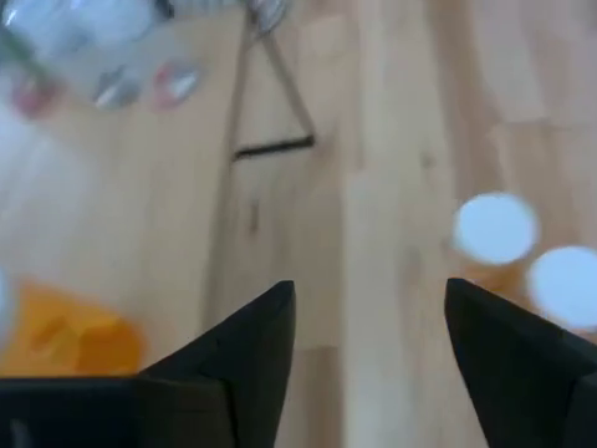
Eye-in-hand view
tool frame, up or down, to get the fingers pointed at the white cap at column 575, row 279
down

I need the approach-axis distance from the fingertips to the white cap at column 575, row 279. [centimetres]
9.5 cm

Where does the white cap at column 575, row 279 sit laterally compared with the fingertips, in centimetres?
right: 11.9 cm

